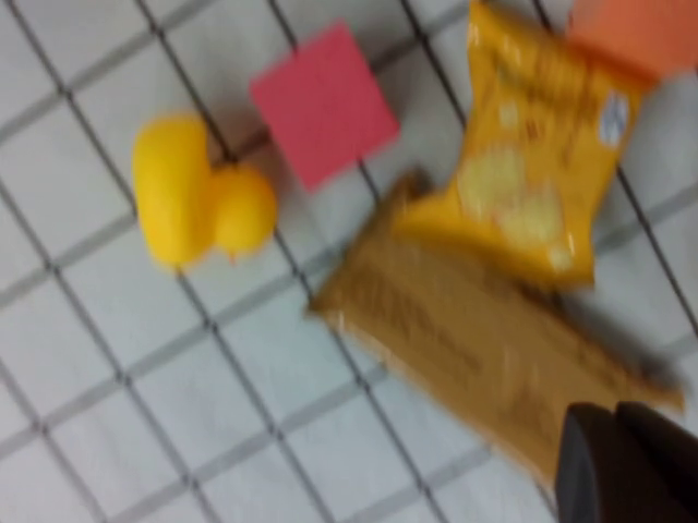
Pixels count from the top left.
Query: How far does the point at (456, 433) lie from the point of view of this shot?
Result: Approximately 272mm.
Query: The point at (556, 341) is how far from the point at (456, 433)?
Result: Approximately 56mm.
Query: Would you say the point at (587, 500) or the point at (556, 341) is farther from the camera?
Result: The point at (556, 341).
Query: Tell me the distance from the viewpoint to the point at (93, 87).
Result: Approximately 252mm.
Query: Range to the point at (396, 187)?
Result: Approximately 253mm.
Query: depth from camera for the point at (233, 351)
Result: Approximately 267mm.
Query: What depth does the camera see the point at (70, 184) at?
Result: Approximately 257mm.
